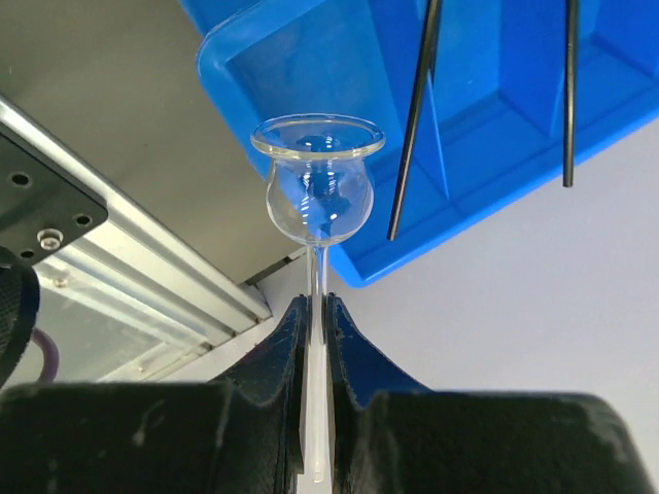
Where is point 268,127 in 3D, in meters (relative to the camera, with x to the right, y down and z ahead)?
(-0.019, -0.039, 0.127)

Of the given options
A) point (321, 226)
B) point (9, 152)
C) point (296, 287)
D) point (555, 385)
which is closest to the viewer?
point (321, 226)

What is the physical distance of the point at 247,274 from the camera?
0.367m

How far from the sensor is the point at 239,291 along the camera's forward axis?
1.239 feet

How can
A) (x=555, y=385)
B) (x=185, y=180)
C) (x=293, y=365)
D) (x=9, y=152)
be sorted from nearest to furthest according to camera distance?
(x=293, y=365) → (x=9, y=152) → (x=185, y=180) → (x=555, y=385)

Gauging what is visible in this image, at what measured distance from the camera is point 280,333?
104 millimetres

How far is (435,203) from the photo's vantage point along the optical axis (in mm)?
284

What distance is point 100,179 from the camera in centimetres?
23.5

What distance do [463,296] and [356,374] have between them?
0.318 metres

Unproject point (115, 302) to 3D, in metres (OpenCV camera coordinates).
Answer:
(-0.167, 0.040, 0.313)

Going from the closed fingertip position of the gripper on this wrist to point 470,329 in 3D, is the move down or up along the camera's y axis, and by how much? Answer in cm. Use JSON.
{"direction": "down", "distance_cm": 5.1}

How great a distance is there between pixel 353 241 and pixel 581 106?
188 millimetres

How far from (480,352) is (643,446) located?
4.84 inches

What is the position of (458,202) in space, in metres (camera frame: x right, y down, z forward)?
(0.090, -0.033, 0.280)

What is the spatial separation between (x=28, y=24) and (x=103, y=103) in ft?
0.141

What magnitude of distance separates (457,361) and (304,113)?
24.3cm

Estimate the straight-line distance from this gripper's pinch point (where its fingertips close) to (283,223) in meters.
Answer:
0.036

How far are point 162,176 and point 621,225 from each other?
0.381 m

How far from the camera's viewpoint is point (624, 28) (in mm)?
277

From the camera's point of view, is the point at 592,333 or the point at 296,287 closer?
the point at 592,333

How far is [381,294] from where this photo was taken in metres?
0.399

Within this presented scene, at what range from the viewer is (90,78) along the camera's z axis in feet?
0.634

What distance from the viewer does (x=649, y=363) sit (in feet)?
1.006

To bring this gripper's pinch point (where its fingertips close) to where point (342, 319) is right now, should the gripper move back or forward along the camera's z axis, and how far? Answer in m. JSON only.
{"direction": "back", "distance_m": 0.033}

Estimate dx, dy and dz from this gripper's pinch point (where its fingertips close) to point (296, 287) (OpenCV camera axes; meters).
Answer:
(-0.032, 0.019, 0.279)

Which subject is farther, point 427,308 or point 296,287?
point 296,287

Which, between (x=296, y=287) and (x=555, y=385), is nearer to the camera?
(x=555, y=385)
